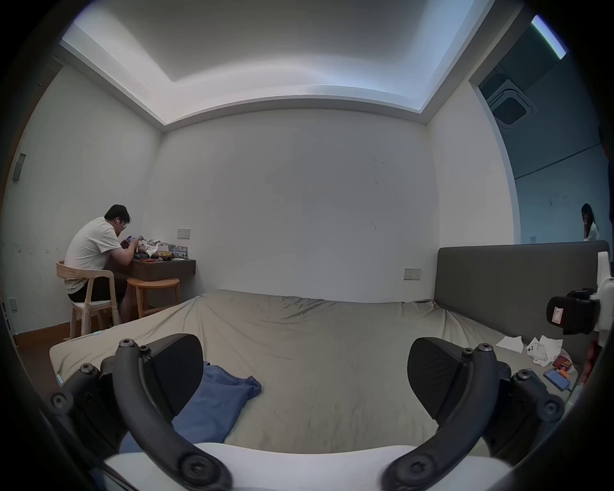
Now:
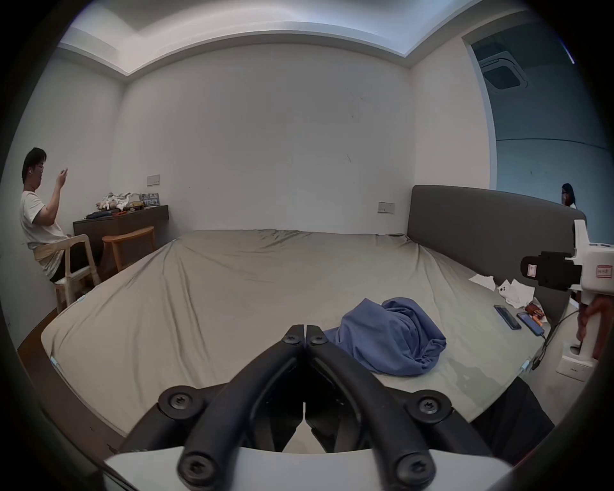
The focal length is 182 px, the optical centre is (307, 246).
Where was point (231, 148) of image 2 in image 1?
[259, 213]
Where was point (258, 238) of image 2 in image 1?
[281, 306]
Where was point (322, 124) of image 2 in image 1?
[347, 192]
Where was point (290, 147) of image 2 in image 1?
[317, 216]
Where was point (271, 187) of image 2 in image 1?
[296, 255]
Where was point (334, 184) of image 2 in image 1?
[360, 253]
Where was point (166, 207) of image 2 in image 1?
[193, 262]
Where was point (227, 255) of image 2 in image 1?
[249, 323]
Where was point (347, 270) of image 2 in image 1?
[368, 348]
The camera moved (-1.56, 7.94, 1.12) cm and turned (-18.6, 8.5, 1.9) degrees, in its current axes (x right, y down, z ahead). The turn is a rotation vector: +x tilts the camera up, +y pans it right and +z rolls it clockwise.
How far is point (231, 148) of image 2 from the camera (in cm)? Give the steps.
Same point in image 1: (259, 213)
Lens distortion: too large to triangulate
Depth ≈ 126.3 cm
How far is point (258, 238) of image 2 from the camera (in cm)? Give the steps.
Same point in image 1: (281, 306)
Lens distortion: small
Corrected for the turn = (281, 306) rotated by (18.6, -8.5, -1.9) degrees = (256, 247)
Parallax in y = 247 − 238 = 9 px, too small to triangulate
Depth ≈ 124.2 cm
